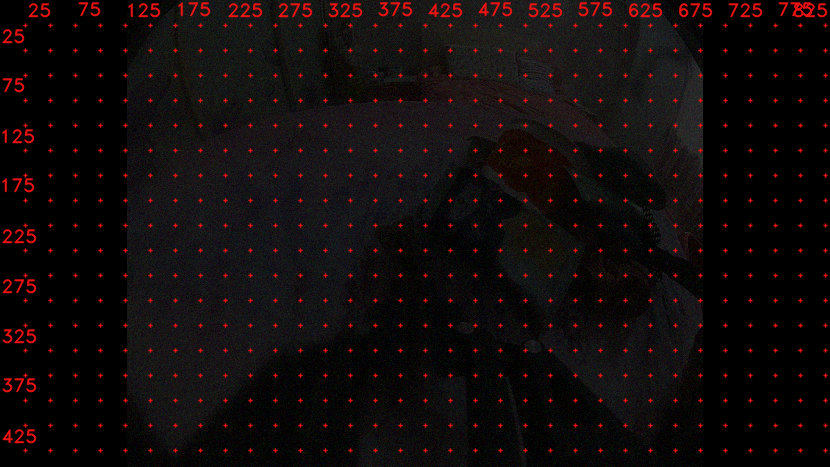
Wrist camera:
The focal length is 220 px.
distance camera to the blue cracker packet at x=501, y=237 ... 4.5 in
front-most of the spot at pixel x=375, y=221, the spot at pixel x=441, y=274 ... The spot at pixel x=441, y=274
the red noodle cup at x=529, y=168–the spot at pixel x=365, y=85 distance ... 76.5 in
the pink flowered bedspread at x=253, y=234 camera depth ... 6.2 in
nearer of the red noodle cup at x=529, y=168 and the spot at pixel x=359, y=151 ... The red noodle cup at x=529, y=168
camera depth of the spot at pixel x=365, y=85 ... 61.2 in
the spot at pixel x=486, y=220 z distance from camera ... 4.7 in
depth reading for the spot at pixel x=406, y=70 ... 66.0 in
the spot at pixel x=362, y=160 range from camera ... 8.6 in
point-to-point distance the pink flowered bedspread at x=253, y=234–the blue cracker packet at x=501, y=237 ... 7.7 in
